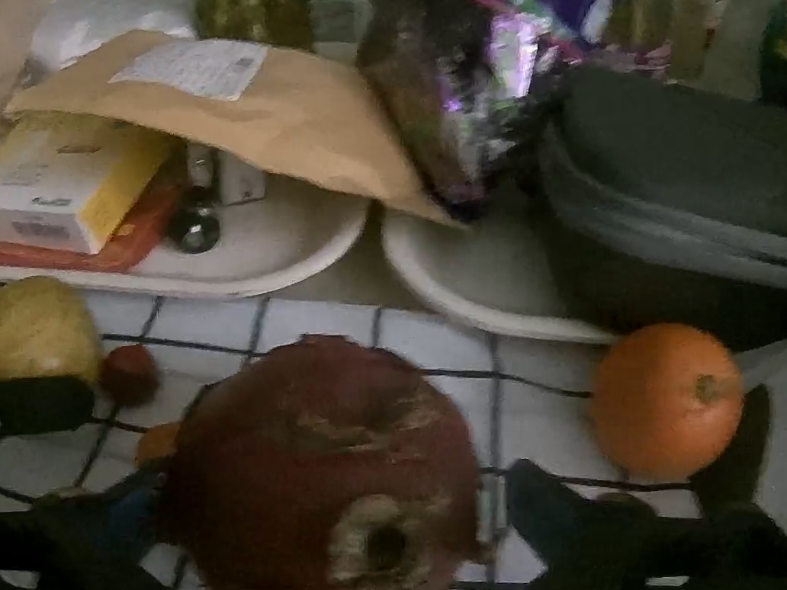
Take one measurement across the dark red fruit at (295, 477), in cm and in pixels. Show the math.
True size ≈ 6.7 cm
Edge pixels: (166, 477), (479, 477)
Size in the image = 479 − 166 = 313 px
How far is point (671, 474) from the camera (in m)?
0.153
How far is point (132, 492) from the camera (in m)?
0.107
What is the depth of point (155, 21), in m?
0.295
